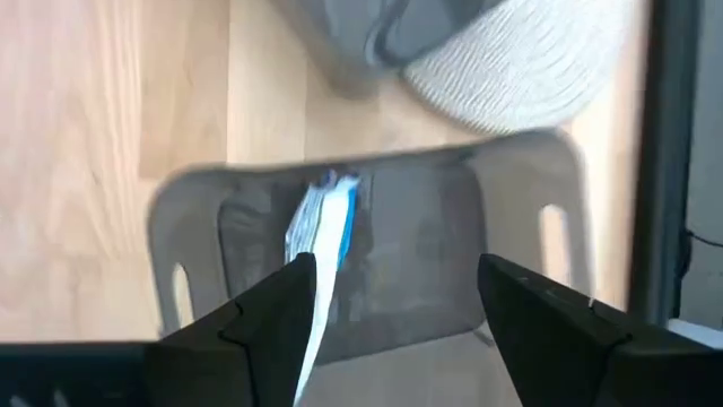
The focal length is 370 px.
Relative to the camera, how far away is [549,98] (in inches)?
10.35

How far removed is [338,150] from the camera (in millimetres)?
234

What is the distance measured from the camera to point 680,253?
0.954 feet

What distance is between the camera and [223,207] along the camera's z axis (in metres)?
0.220

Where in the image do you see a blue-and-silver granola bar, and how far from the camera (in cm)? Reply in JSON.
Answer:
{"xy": [325, 226], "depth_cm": 20.2}

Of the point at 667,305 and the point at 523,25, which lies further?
the point at 667,305

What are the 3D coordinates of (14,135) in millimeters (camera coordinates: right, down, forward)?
(-189, -38, 196)

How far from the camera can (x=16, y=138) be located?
19.6cm

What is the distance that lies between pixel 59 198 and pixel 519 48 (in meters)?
0.303

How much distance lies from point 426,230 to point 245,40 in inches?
6.48

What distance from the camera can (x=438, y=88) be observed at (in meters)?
0.243

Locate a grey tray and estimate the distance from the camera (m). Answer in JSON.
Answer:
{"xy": [510, 215], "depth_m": 0.230}

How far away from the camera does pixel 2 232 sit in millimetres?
197

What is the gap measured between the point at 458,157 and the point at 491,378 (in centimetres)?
15.8

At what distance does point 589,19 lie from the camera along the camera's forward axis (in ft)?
0.868

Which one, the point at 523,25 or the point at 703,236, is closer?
the point at 523,25

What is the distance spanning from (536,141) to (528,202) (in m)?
0.038

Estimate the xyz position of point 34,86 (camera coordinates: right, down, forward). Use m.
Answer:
(-0.179, -0.065, 0.197)
